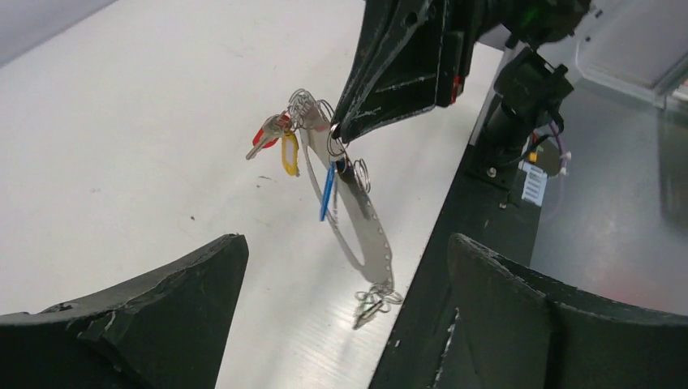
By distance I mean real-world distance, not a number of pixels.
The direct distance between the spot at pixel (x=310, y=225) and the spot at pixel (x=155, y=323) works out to 36.9 cm.
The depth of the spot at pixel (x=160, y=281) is 9.1 cm.
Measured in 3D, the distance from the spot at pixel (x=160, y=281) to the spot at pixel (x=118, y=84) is 57.8 cm.
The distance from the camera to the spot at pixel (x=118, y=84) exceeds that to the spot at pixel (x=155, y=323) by 45.7 cm.
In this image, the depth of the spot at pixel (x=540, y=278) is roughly 9.4 cm.
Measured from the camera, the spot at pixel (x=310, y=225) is 45.0 cm away.
